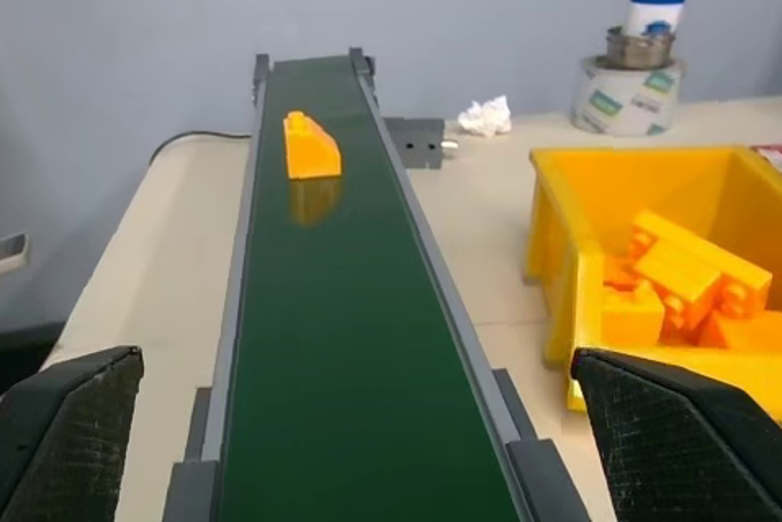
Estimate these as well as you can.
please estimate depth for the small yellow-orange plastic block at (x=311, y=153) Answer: I'd say 0.368 m.
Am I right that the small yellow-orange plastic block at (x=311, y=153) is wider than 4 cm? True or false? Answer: False
